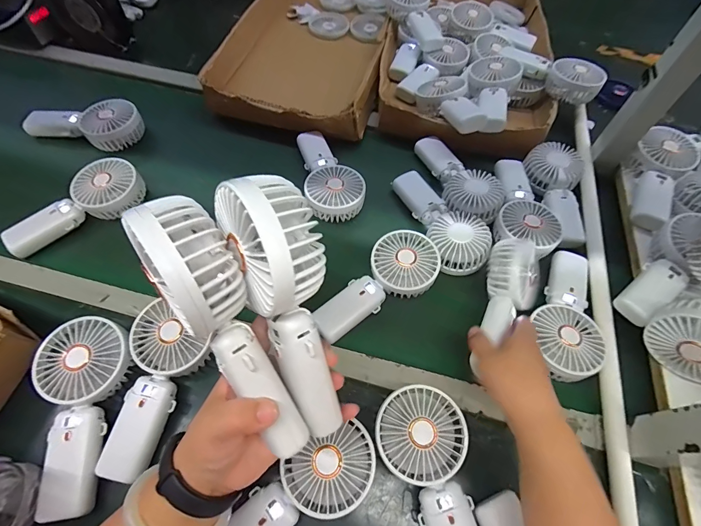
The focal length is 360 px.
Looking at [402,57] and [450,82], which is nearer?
[450,82]

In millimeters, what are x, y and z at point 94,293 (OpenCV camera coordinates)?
(-322, 38, 453)

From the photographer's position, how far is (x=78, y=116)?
22.66 inches

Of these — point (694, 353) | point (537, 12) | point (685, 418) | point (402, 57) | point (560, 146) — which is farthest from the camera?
point (537, 12)

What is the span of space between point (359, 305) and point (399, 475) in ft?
0.610

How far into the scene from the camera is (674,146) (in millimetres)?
532

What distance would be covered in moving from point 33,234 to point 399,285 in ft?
1.574

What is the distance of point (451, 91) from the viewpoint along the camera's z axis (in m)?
0.603

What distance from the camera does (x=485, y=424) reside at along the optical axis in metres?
0.396

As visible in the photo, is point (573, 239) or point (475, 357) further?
point (573, 239)

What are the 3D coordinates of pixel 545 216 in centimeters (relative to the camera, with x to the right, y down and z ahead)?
(27.1, -6.5, 50.2)

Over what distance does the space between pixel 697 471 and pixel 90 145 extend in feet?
2.993

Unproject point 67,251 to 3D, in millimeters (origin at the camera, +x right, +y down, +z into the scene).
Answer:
(-406, -16, 519)

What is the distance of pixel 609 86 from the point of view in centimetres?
71.0

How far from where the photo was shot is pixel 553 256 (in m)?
0.508

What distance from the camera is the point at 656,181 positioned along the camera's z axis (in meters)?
0.522

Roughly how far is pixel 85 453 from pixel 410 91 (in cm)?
67.8

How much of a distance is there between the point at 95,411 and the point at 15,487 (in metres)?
0.086

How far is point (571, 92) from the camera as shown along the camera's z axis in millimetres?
615

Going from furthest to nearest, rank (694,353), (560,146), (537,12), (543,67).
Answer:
(537,12) → (543,67) → (560,146) → (694,353)

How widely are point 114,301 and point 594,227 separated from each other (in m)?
0.659

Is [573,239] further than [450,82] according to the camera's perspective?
No

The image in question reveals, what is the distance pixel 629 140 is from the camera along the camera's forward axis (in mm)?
540
